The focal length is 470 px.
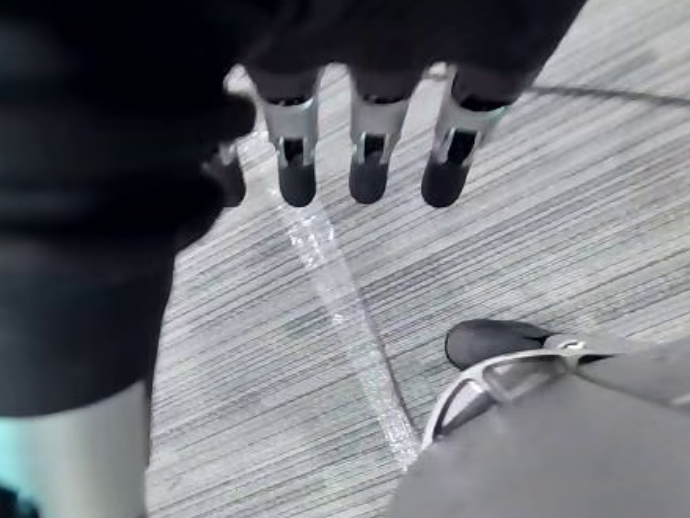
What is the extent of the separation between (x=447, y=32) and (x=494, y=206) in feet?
1.69

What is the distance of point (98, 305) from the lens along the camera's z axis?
51 mm

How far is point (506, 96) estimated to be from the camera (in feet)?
0.43

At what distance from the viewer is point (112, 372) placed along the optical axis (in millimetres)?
56

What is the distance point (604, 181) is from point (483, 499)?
543mm

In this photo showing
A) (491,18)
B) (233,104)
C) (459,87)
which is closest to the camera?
(233,104)

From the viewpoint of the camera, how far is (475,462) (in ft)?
0.34

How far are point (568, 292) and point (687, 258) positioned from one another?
0.374ft

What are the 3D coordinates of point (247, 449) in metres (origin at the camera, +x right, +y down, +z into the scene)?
(-0.127, 0.250, 0.596)

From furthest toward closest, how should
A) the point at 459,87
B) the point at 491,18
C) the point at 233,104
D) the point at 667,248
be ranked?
the point at 667,248, the point at 459,87, the point at 491,18, the point at 233,104

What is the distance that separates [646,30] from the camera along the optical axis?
0.56 meters

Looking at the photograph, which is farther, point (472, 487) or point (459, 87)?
point (459, 87)

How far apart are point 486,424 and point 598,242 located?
1.636 feet

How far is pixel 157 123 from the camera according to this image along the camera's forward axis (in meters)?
0.05

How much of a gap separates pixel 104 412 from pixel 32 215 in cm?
2.7

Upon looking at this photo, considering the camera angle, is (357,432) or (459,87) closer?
(459,87)

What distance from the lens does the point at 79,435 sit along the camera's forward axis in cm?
5.5

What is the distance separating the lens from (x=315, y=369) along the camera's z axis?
23.40 inches

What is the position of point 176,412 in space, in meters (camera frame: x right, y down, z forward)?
(-0.232, 0.212, 0.622)

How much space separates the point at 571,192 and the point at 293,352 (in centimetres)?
36.6

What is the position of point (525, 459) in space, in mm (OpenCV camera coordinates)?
(35, 39, 94)

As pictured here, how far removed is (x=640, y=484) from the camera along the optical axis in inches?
2.92

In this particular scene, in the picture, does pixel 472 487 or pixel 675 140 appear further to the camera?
pixel 675 140
